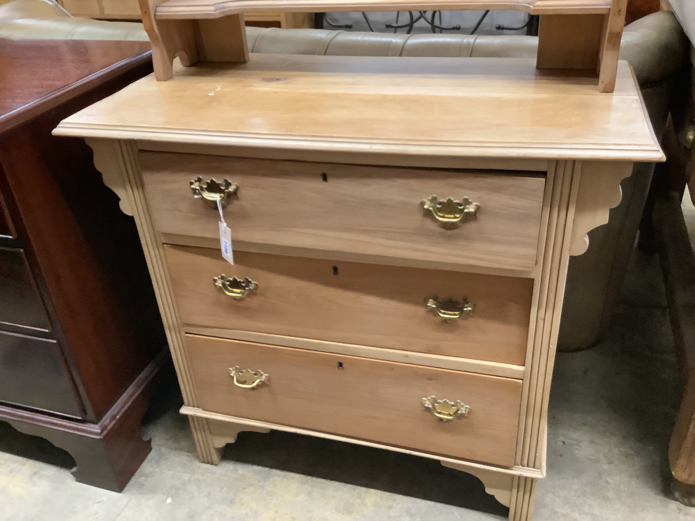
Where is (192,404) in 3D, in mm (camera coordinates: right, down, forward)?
(-324, 301, 1160)

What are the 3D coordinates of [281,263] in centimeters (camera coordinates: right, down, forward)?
(-11, 0, 93)

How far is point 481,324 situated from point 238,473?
0.68 metres

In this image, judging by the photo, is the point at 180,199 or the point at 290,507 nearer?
the point at 180,199

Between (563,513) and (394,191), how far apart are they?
30.1 inches

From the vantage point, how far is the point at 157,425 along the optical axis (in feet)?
4.39

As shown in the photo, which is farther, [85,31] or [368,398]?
[85,31]

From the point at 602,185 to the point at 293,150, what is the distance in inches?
16.6

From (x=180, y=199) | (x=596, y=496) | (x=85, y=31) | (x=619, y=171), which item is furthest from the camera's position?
(x=85, y=31)

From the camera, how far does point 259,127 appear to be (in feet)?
2.61

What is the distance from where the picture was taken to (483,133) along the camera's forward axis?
0.73 metres

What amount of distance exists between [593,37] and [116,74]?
0.86 metres

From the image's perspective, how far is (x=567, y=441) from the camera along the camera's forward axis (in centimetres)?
124

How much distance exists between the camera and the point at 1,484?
1214 mm

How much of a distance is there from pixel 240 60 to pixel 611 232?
0.90 m

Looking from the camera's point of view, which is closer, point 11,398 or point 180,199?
point 180,199

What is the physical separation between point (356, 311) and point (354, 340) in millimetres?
61

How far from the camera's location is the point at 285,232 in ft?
2.82

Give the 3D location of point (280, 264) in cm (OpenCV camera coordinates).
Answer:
(-11, 1, 93)

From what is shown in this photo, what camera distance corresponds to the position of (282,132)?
0.77m

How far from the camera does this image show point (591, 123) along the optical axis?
0.74m

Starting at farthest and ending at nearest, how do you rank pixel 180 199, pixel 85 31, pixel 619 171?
pixel 85 31 → pixel 180 199 → pixel 619 171

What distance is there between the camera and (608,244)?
1276mm
